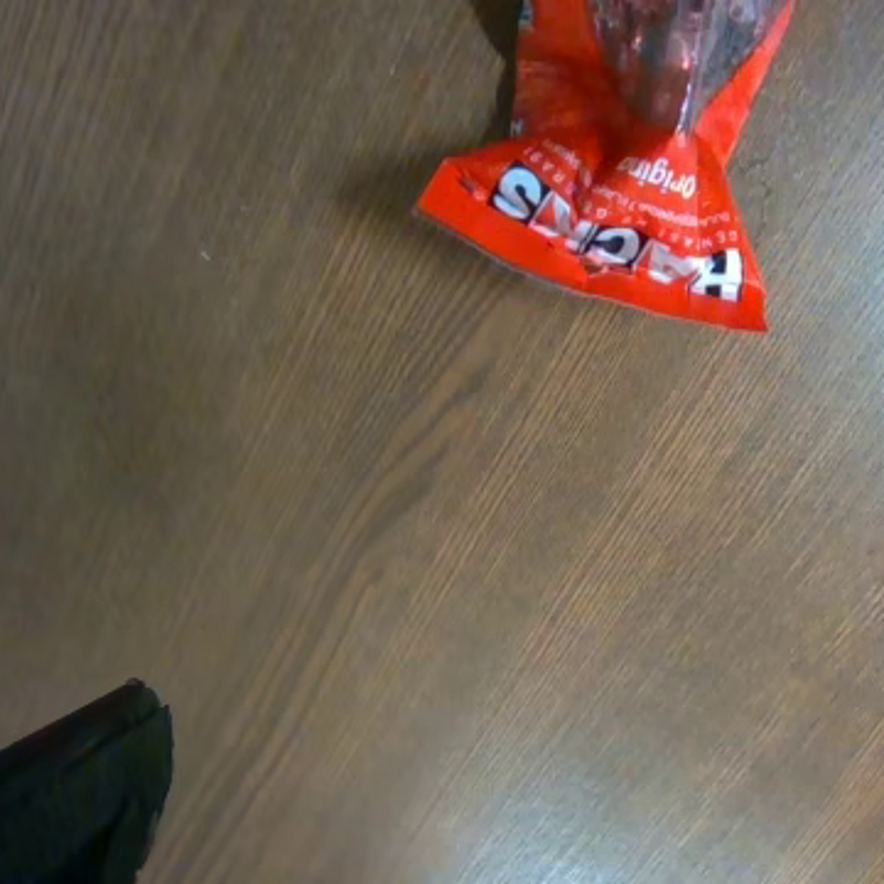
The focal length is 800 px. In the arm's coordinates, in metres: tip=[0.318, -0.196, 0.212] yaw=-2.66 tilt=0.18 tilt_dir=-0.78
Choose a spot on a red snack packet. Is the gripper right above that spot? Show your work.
Red snack packet: at (590, 200)
Going straight down, the gripper lands at: (583, 385)
Error right in the image: about 0.002 m
Error up in the image: about 0.067 m
Image right, in the arm's axes = (cos(yaw), sin(yaw)) = (cos(-2.66), sin(-2.66)) = (-0.886, -0.463)
Image up, in the arm's axes = (-sin(yaw), cos(yaw)) = (0.463, -0.886)
Move = error right * image right + error up * image up = 0.002 * (-0.886, -0.463) + 0.067 * (0.463, -0.886) = (0.029, -0.060) m
Goal = tip + move = (0.318, -0.196) + (0.029, -0.060) = (0.347, -0.256) m
Distance to move = sqrt(0.029^2 + (-0.060)^2) = 0.067 m
Lined up (within 0.02 m)? 0.067 >= 0.02, so no
